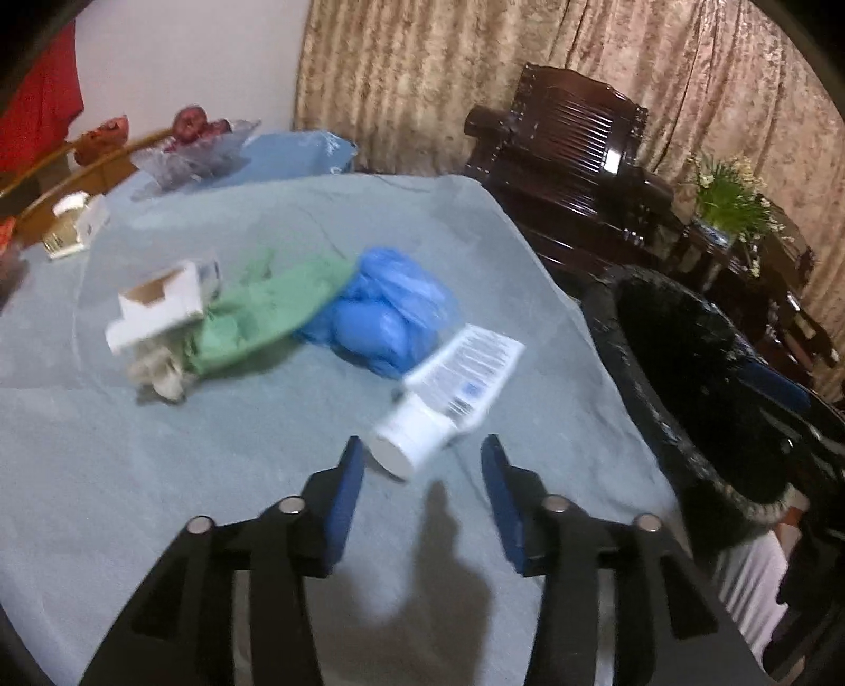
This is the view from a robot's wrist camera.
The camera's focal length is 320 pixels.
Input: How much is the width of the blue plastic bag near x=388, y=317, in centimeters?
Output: 6.6
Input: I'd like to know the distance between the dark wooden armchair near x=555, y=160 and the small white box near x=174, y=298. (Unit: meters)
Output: 1.736
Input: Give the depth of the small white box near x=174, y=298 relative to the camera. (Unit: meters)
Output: 0.130
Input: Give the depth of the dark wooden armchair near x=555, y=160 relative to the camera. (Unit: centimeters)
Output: 131.7
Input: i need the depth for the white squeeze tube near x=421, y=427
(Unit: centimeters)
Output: 14.3
